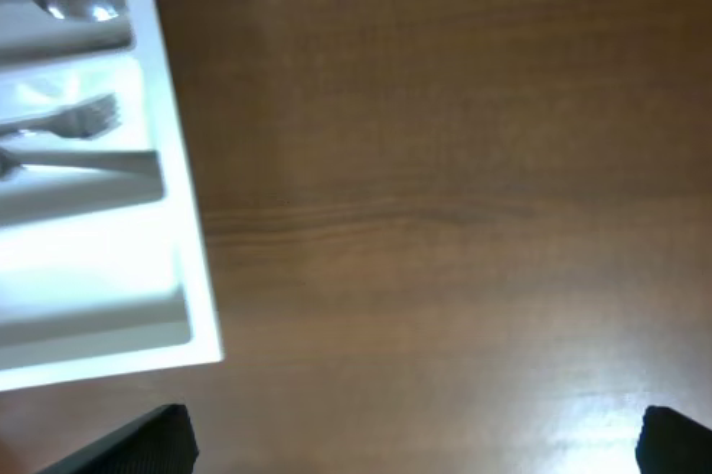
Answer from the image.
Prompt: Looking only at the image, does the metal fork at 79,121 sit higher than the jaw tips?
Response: yes

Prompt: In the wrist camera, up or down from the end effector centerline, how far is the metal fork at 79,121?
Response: 1.8 centimetres up

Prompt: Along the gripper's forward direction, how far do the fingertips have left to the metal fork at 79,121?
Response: 29.8 centimetres

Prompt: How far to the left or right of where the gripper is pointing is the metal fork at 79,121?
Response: 25.9 centimetres left

